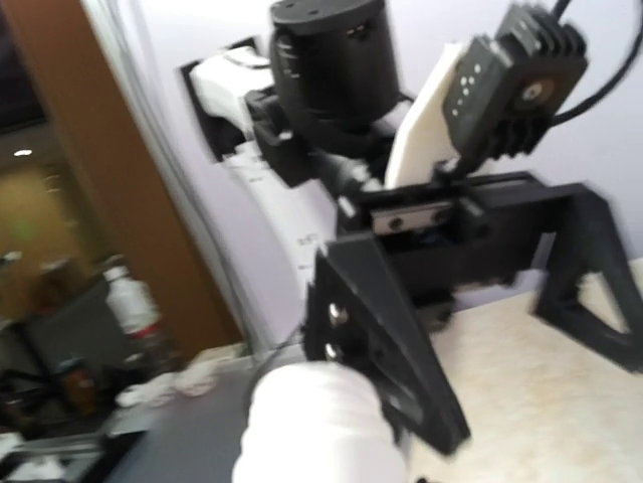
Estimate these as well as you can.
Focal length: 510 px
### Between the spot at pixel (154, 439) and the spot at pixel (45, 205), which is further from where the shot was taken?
The spot at pixel (45, 205)

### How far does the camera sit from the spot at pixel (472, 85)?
153 mm

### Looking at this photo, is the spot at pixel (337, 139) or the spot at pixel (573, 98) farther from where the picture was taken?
The spot at pixel (573, 98)

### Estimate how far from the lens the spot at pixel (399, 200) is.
203 mm

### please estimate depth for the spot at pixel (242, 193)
794 mm

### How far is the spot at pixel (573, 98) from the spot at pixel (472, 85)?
553 mm

